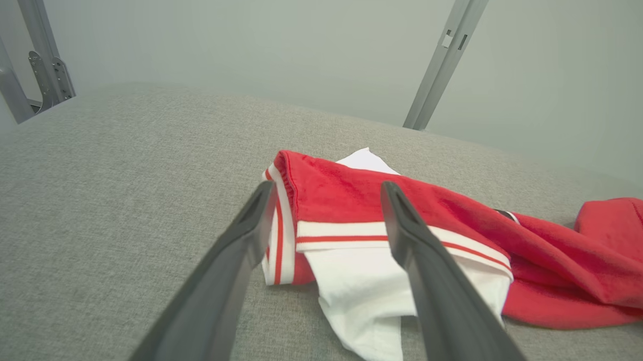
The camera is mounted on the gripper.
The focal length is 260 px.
At what distance from the camera does point x=483, y=47 appear? Answer in cm. Roughly is fine.
It's about 55 cm away.
Guess how far point x=144, y=49 is from the lens. Answer in cm. Roughly is fine.
58 cm from the camera.
Pick the nearer of point x=206, y=289 and point x=417, y=348.
Point x=206, y=289, it seems.
Estimate the real-world distance between point x=90, y=55 and point x=162, y=270. Answer in cm. Roughly is fine.
I get 72 cm.
Point x=90, y=55 — depth? Answer in cm. Roughly is fine.
The camera is 59 cm from point x=90, y=55.
is point x=150, y=277 further away than 8 cm from cam
Reply YES or NO.
YES
Taking 40 cm as the threshold, is point x=162, y=270 beyond it from the camera? Reply YES or NO.
NO
